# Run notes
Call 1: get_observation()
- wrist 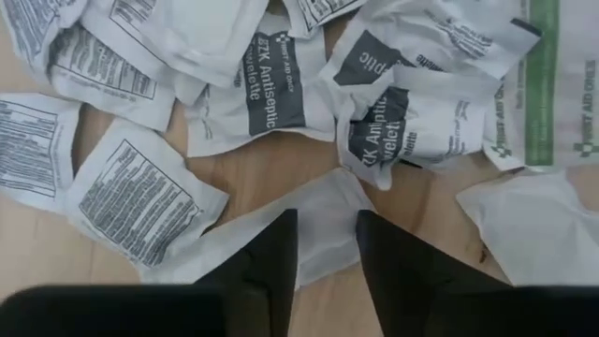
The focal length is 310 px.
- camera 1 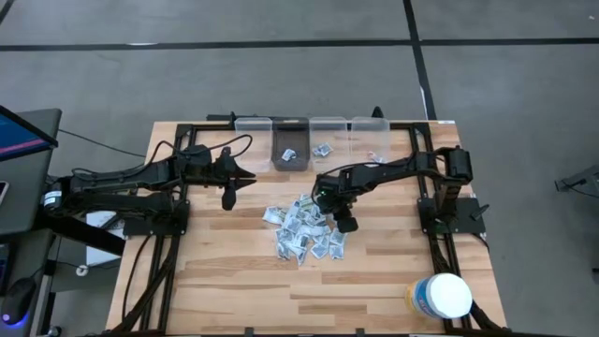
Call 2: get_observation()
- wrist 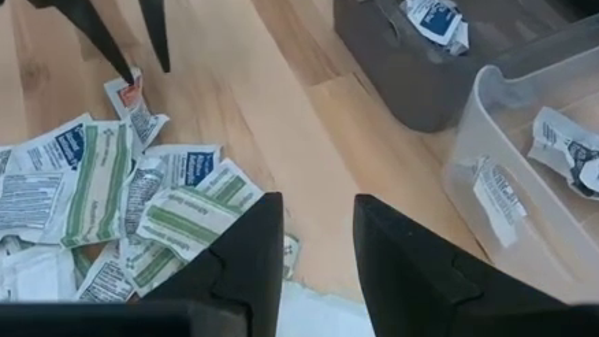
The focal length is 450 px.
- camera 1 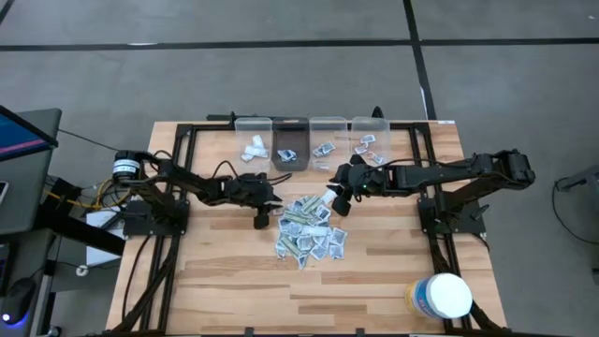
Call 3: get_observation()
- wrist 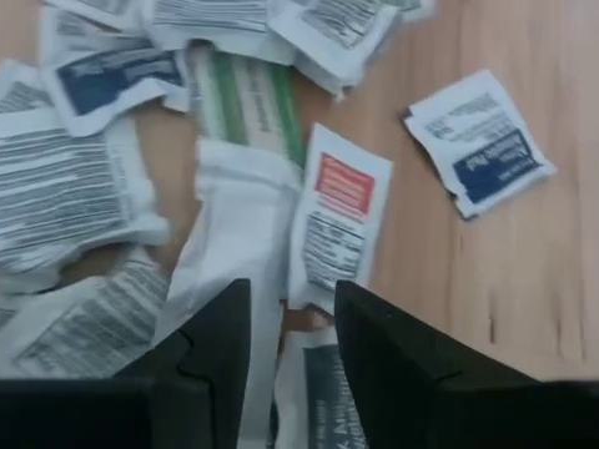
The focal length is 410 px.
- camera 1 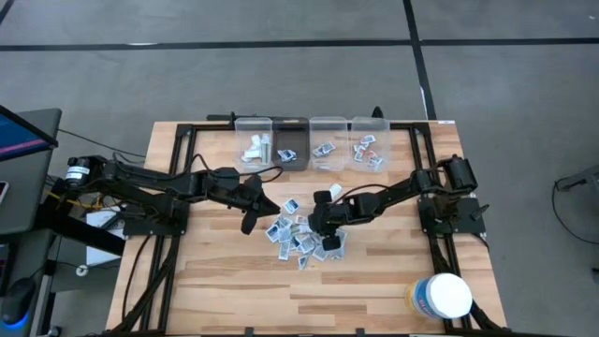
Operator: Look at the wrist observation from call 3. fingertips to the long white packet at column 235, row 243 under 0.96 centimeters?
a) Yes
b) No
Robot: b)
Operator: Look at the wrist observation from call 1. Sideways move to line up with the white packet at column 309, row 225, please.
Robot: 0.8 centimeters left
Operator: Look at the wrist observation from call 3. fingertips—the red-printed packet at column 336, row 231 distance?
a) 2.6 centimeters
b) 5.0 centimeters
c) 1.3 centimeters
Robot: a)
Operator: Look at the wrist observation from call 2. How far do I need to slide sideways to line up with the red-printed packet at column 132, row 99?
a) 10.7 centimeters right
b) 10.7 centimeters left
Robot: b)
